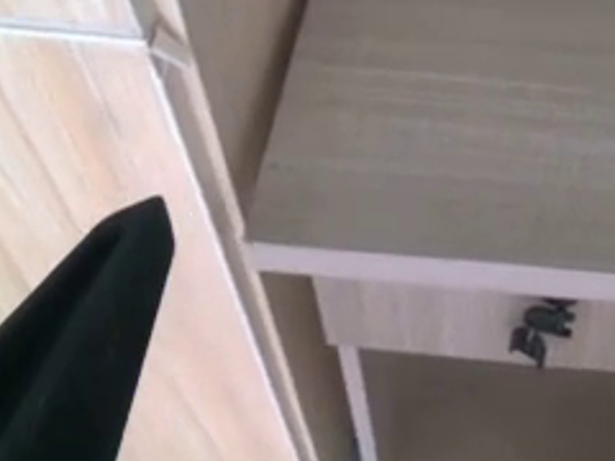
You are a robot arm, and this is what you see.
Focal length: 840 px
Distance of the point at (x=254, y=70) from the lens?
20.2 inches
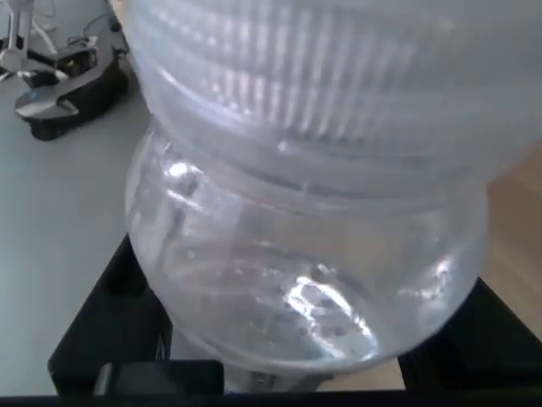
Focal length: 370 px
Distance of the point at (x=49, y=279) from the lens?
53.3 inches
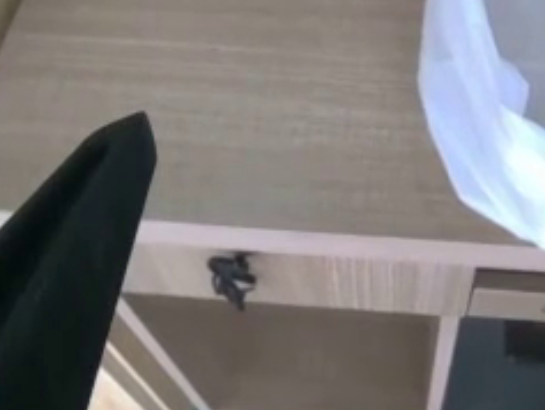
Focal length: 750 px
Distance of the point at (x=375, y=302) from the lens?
21.7 inches
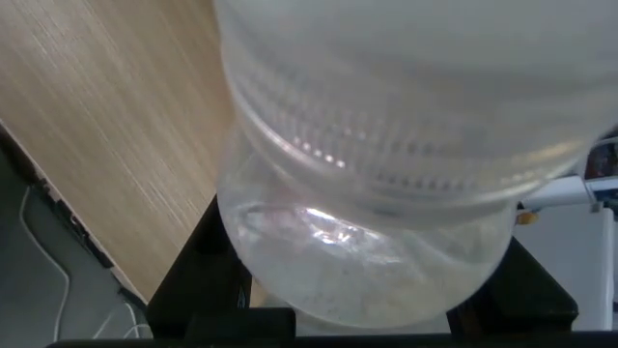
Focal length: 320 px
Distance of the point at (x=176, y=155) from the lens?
14.7 inches
